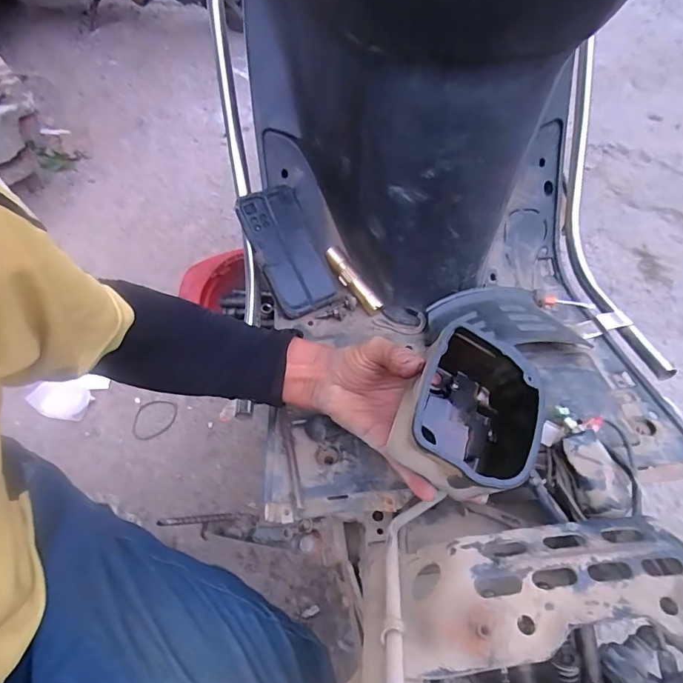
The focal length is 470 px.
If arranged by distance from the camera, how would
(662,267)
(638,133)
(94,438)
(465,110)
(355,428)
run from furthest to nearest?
(638,133) → (662,267) → (94,438) → (465,110) → (355,428)

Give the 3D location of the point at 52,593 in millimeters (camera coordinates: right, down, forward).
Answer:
(-269, 234, 411)

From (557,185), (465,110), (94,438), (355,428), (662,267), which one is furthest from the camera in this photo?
(662,267)

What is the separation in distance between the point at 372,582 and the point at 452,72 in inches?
17.89

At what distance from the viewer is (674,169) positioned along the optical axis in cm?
126.9

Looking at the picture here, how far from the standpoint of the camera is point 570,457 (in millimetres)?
426

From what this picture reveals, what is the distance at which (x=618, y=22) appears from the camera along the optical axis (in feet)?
5.37

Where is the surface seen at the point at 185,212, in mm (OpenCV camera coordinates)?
(-381, -311, 1150)

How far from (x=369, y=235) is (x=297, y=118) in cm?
16.5

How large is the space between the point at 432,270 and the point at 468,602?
1.233 ft

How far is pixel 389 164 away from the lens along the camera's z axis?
514 millimetres

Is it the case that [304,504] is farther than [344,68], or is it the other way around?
[344,68]

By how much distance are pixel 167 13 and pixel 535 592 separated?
1954 millimetres

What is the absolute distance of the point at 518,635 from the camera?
0.29 metres

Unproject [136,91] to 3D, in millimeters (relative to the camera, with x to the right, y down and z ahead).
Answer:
(-600, -725, 1398)

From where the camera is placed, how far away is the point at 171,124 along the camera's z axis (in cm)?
133.3

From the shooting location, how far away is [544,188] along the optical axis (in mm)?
671

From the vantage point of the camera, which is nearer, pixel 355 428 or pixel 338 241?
pixel 355 428

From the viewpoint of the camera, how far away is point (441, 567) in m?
0.33

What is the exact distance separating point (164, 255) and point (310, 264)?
62.3 cm

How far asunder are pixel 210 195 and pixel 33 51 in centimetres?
91.8

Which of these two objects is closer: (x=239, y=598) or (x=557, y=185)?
(x=239, y=598)

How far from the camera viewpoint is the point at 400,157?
50.7 cm
